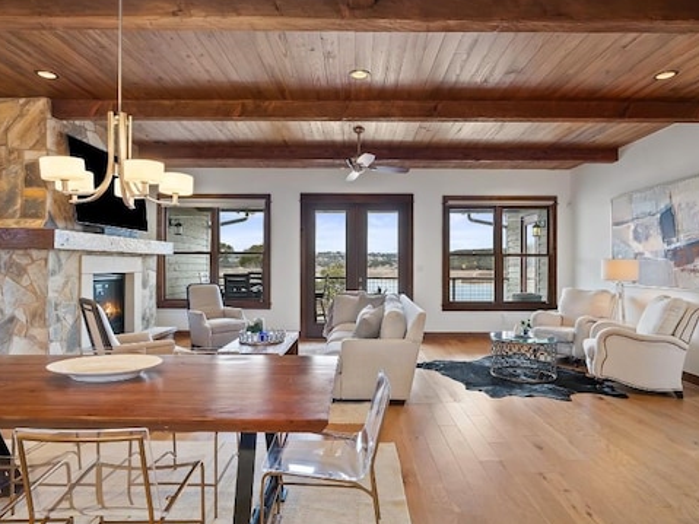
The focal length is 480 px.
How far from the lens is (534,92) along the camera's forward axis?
4.52 meters

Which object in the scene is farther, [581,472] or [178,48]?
[178,48]

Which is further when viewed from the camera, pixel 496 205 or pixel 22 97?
pixel 496 205

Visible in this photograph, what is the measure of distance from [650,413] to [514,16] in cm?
339

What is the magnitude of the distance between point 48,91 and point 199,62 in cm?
175

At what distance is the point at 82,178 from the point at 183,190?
555 millimetres

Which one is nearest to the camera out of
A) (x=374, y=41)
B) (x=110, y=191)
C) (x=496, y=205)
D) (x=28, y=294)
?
(x=374, y=41)

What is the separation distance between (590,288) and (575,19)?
565 cm

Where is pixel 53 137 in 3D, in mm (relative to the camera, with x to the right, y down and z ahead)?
(-2921, -1221, 4846)

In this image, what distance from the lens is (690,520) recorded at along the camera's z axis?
2.39 m

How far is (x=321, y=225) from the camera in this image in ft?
27.3

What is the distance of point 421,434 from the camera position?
3.62m

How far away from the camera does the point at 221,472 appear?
2.99 meters

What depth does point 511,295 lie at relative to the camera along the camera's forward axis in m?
8.49

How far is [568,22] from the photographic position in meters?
2.86

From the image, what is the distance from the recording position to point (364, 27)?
2.90 meters

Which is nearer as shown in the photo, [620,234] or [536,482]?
[536,482]

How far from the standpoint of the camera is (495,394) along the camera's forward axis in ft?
15.3

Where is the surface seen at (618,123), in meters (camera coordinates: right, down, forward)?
(2.80, -1.44, 5.03)

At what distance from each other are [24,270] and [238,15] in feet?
11.1

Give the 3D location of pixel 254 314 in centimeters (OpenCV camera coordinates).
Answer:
(-161, 90, 827)

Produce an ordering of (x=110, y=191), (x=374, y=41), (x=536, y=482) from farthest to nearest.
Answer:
1. (x=110, y=191)
2. (x=374, y=41)
3. (x=536, y=482)

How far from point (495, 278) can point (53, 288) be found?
6581 mm
